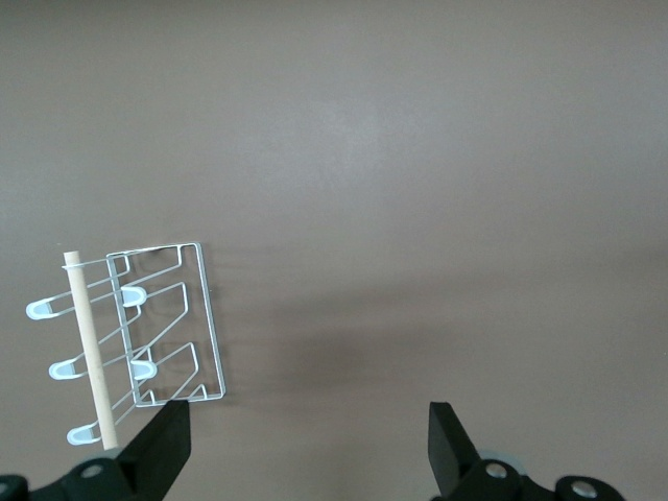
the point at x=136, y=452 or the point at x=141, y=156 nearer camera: the point at x=136, y=452
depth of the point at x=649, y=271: 54.3 cm
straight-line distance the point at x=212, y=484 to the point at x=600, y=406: 57.9 cm
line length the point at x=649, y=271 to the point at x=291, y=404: 52.7 cm
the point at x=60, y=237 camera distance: 56.4 cm
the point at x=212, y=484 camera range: 60.5 cm
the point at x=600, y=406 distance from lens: 57.0 cm
